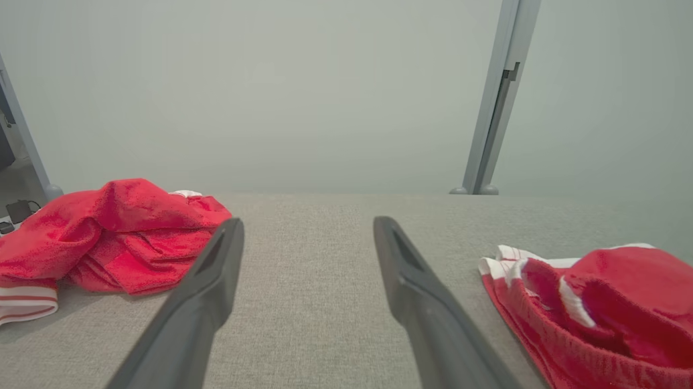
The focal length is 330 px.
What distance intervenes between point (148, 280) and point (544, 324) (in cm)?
27.7

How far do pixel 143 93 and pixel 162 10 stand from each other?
16.1 cm

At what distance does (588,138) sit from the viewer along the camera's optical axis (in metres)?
0.720

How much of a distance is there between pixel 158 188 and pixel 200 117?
17.55 inches

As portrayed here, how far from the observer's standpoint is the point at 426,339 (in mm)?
70

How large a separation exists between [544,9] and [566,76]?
135 mm

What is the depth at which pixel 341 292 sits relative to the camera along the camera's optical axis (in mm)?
261

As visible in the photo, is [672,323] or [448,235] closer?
[672,323]

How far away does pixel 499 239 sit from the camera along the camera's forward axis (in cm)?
34.1

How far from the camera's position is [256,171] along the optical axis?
706mm

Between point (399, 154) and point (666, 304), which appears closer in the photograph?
point (666, 304)

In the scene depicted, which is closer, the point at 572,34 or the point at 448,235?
the point at 448,235

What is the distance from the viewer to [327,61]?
620 millimetres

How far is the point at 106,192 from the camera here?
9.16 inches

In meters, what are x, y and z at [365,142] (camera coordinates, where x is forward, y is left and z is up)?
(0.694, -0.039, 0.107)

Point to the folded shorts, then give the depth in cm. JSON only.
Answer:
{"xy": [626, 322], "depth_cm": 18.5}

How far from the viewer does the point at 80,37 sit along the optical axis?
56.4 centimetres

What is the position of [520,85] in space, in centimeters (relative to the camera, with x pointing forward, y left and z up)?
(67.0, -33.8, 21.2)
